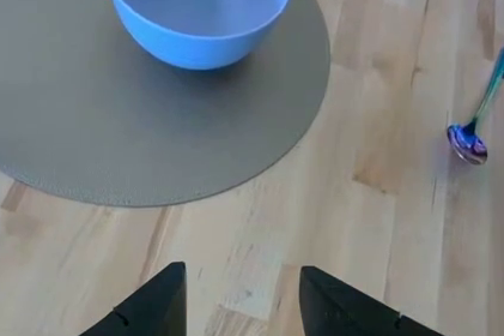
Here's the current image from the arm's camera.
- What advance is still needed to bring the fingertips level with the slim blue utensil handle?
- Approx. 332 millimetres
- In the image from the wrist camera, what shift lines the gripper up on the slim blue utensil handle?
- Right by 284 millimetres; up by 43 millimetres
